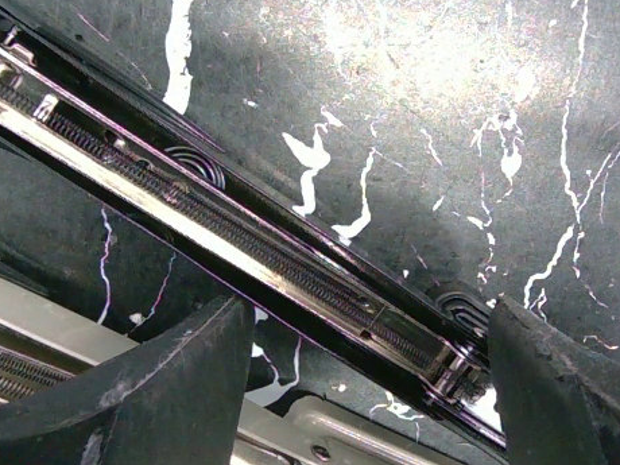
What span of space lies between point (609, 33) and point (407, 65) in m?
0.058

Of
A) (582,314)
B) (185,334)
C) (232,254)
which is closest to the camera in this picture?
(185,334)

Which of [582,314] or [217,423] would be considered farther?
[582,314]

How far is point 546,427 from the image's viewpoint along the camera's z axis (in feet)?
0.310

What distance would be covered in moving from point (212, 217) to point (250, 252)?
0.51 inches

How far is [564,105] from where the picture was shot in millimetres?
157

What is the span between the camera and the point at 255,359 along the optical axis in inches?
6.65

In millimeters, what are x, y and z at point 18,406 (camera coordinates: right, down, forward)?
(-40, 24, 84)

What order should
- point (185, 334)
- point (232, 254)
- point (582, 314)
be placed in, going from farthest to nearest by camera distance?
point (582, 314) > point (232, 254) > point (185, 334)

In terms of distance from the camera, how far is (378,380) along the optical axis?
16.4 centimetres

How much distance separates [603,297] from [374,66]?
0.100 metres

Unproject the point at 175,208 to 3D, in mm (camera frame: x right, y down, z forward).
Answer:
(-32, -6, 148)

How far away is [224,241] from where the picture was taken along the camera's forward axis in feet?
0.484

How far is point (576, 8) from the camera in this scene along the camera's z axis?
0.151 meters

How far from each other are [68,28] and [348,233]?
0.085 meters

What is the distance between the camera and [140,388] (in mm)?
89

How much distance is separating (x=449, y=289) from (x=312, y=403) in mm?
53

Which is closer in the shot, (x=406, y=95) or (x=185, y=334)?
(x=185, y=334)

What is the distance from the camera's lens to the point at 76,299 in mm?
161

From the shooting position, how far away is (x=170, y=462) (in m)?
0.097

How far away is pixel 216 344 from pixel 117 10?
0.273 ft

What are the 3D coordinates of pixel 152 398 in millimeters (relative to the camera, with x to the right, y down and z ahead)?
(-23, 25, 90)

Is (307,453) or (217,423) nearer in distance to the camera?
(217,423)
